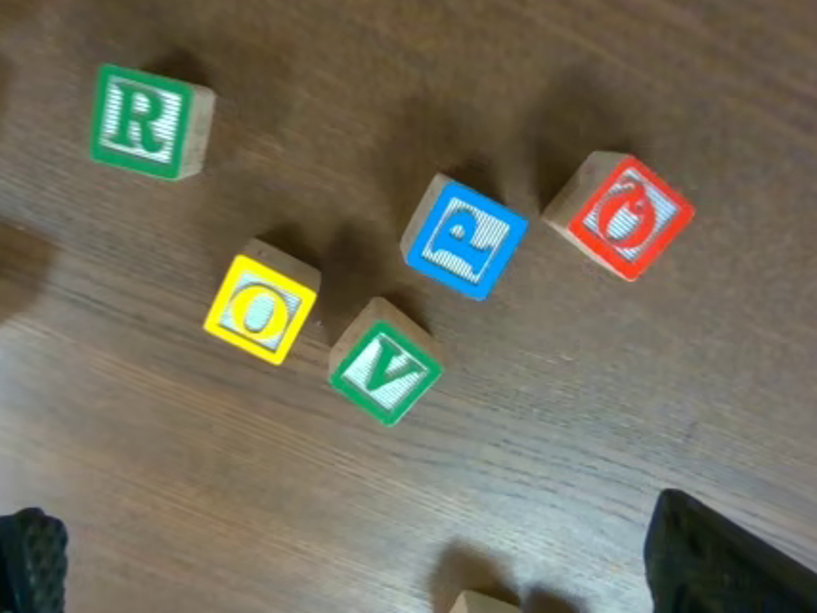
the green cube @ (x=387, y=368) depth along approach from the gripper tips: 4.6 in.
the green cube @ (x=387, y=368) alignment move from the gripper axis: Right by 0.7 in, down by 1.5 in.
